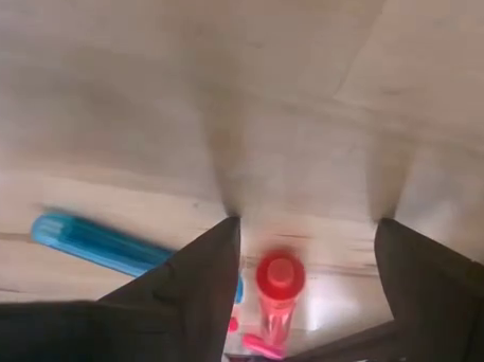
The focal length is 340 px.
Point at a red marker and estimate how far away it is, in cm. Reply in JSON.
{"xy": [279, 297], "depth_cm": 12.2}
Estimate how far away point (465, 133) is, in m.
0.072
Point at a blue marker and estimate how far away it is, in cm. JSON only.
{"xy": [101, 243], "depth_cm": 11.4}
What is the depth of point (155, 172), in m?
0.087
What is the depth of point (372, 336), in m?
0.237
